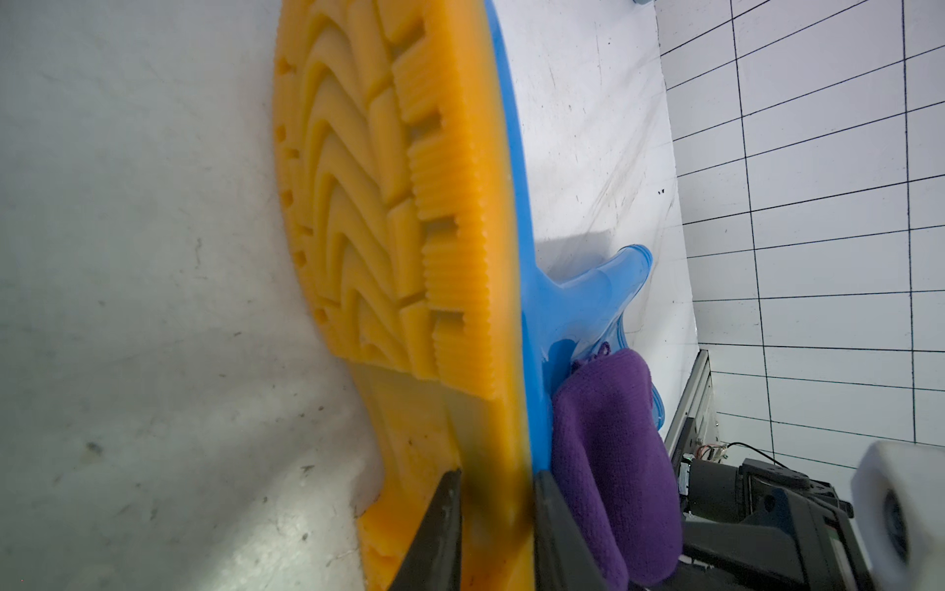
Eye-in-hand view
Does the purple cloth near (608, 449) appear on the left or right relative to the tool tip?
Answer:
right
How much reach is still needed along the approach axis to get level with the purple cloth near (608, 449)? Report lengths in mm.
Answer:
29mm
